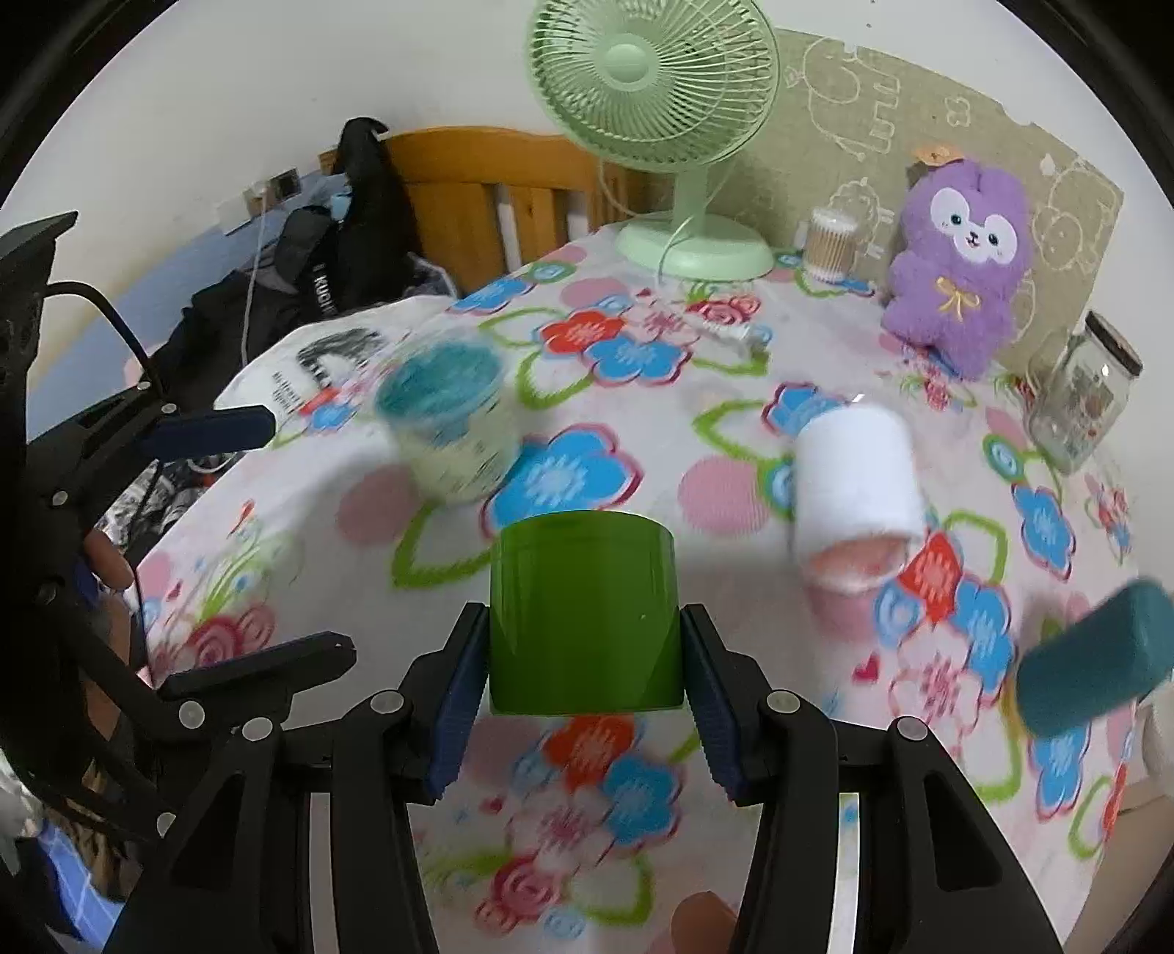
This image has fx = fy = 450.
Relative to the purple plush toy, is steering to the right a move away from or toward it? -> toward
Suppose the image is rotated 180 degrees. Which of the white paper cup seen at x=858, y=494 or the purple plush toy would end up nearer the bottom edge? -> the purple plush toy
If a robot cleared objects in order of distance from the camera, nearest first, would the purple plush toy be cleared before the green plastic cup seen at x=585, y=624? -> no
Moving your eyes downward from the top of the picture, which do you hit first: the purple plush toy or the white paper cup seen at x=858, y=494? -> the purple plush toy
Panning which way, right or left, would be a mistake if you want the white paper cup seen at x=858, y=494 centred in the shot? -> left
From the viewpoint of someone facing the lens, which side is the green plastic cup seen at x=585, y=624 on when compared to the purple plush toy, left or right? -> right
